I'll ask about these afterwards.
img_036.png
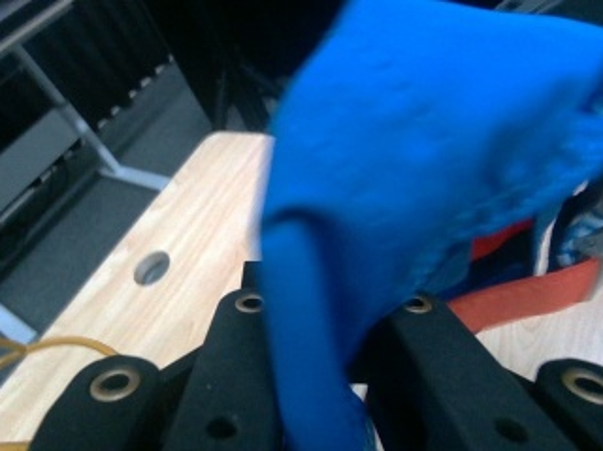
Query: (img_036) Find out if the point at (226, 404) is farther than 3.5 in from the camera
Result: No.
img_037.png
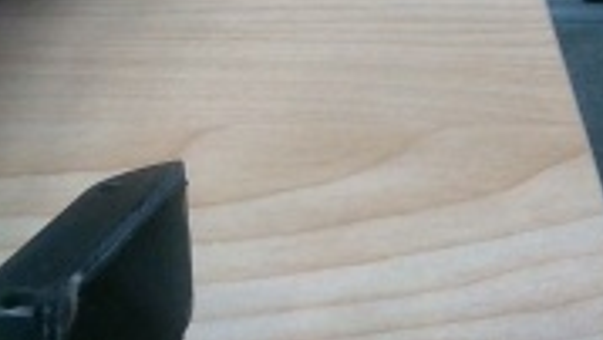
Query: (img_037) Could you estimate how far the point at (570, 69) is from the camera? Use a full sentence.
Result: Seen from the camera, the point at (570, 69) lies at a depth of 45.5 in.
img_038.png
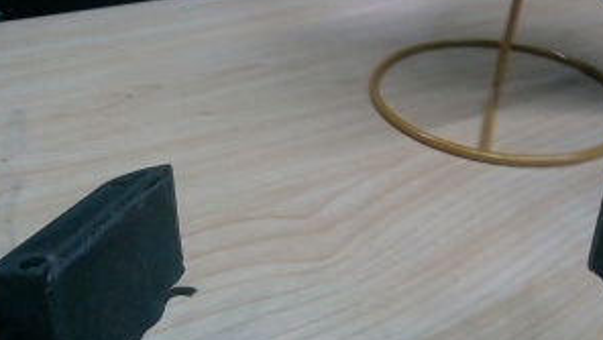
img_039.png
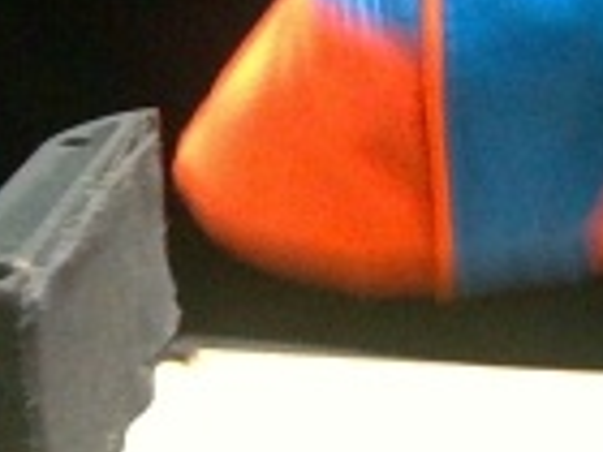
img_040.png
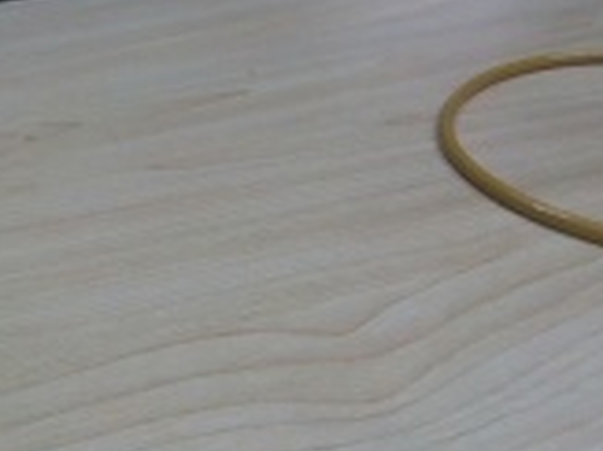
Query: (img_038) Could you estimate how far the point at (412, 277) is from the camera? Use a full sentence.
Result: The point at (412, 277) has a depth from the camera of 6.5 in.
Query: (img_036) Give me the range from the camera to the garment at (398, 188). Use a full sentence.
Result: The garment at (398, 188) sits 2.8 in from the camera.
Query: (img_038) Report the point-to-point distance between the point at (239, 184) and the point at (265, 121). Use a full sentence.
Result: Going straight from the point at (239, 184) to the point at (265, 121) covers 2.3 in.
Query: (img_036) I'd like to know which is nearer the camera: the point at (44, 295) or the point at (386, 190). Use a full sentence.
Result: When the point at (44, 295) and the point at (386, 190) are compared by distance to the camera, the closer is the point at (386, 190).
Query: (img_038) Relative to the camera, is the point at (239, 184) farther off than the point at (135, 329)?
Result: Yes.
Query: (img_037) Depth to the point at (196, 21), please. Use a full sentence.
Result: The distance from the camera to the point at (196, 21) is 8.5 in.
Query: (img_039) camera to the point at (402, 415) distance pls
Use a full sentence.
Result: The camera's distance to the point at (402, 415) comes out to 22.7 in.
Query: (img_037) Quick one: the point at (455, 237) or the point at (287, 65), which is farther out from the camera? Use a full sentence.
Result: Of the point at (287, 65) and the point at (455, 237), the one sitting further away is the point at (287, 65).
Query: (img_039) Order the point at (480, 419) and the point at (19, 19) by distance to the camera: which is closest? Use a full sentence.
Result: When the point at (480, 419) and the point at (19, 19) are compared by distance to the camera, the closer is the point at (480, 419).
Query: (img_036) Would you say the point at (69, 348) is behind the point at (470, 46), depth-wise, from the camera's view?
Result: Yes.
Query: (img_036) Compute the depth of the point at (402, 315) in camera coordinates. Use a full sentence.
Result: The distance between the lens and the point at (402, 315) is 3.0 in.
